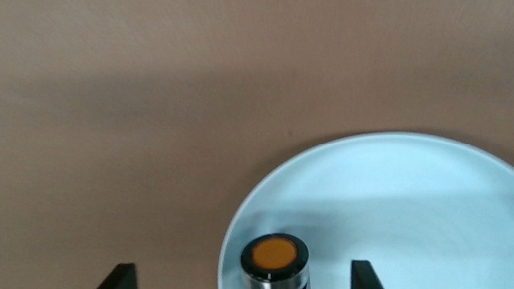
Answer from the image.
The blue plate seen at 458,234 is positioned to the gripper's right.
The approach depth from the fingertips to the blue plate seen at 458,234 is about 0.040 meters.
